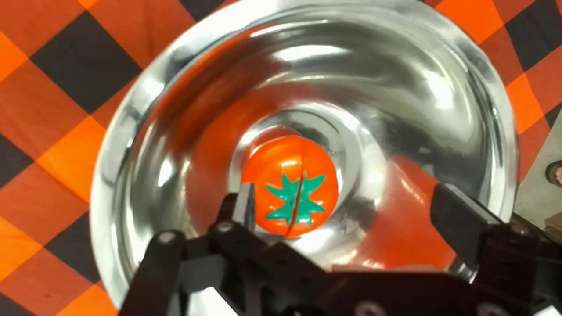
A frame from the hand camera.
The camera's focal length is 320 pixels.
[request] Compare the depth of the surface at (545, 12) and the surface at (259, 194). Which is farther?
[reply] the surface at (545, 12)
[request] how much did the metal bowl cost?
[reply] can't tell from the photo
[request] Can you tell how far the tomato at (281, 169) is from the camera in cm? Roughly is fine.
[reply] 17 cm
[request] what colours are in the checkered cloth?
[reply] orange and black
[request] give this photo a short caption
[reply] toy tomato in a shiny metal bowl
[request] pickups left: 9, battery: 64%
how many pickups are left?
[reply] there are 9 pickups left.
